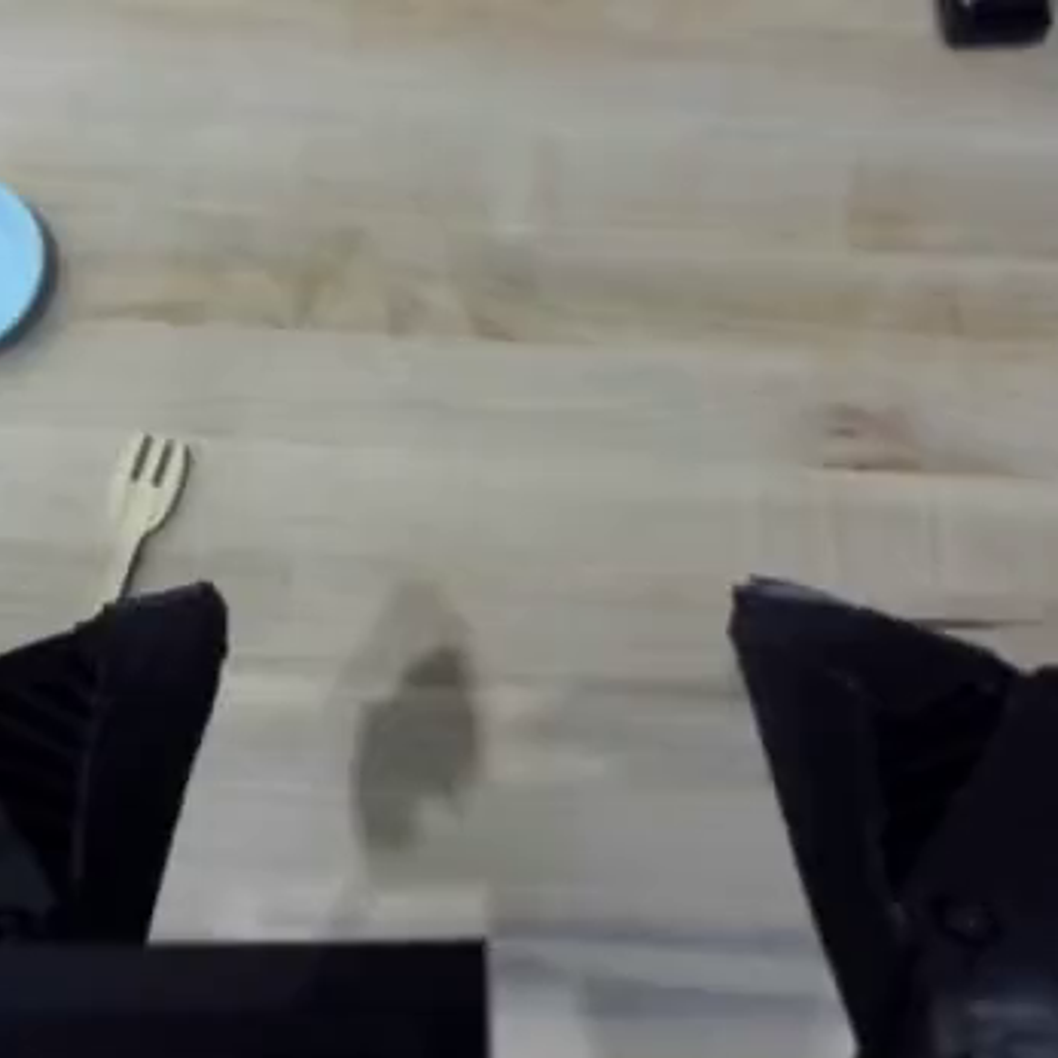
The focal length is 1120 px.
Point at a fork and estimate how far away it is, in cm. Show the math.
Position in the image: (157, 458)
Endpoints: (104, 590), (165, 437)
Apparent span = sqrt((165 - 104)^2 + (590 - 437)^2) = 165 px
Real span ≈ 6.2 cm
Depth = focal length * real span / apparent span = 1120 * 6.2 / 165 = 42.1 cm
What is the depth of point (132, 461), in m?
0.427
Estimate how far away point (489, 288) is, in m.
0.441
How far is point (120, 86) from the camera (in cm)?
46.1
